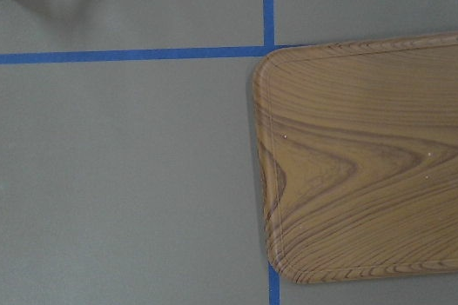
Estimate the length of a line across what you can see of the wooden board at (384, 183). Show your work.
True span ≈ 21.5 cm
Endpoints: (373, 40), (392, 275)
Apparent span = √((392 − 373)² + (275 − 40)²) = 236 px
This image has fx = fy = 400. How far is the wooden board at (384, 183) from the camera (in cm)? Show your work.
Distance from the camera = focal length × true span / apparent span = 400 × 21.5 / 236 = 36.4 cm
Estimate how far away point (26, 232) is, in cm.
39.6
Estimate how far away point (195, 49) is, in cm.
39.1
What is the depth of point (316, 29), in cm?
38.5
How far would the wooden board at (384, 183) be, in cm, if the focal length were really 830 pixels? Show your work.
Distance from the camera = focal length × true span / apparent span = 830 × 21.5 / 236 = 75.6 cm
